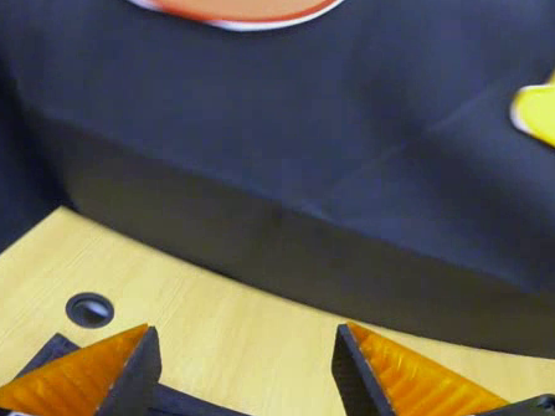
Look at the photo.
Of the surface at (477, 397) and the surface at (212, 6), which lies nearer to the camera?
Of the surface at (477, 397) and the surface at (212, 6), the camera is closer to the surface at (477, 397).
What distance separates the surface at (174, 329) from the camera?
The surface at (174, 329) has a depth from the camera of 42.8 cm.
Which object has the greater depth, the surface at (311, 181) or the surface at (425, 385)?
Between the surface at (311, 181) and the surface at (425, 385), the object deeper in the scene is the surface at (311, 181).
